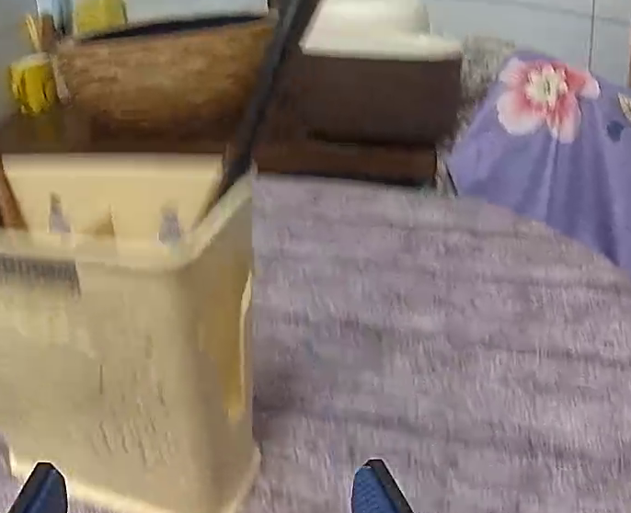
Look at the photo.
Of point <568, 426> and point <36, 404>, which is a longer way from the camera? Answer in JSON. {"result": "point <568, 426>"}
Checking: how far is point <625, 353> from my camera right now? Use centimetres. Answer in JSON. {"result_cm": 34}
What distance is point <44, 221> from the camera at? Use centimetres. Answer in JSON. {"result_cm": 24}
What distance separates point <36, 404> from point <47, 30>? Use centimetres. Answer in JSON. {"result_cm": 107}
Does point <441, 253> or point <47, 30> sit farther from the camera? Answer in JSON. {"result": "point <47, 30>"}
What's the z-distance of point <509, 204> from the camera? Use centimetres. Answer in JSON. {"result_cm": 67}
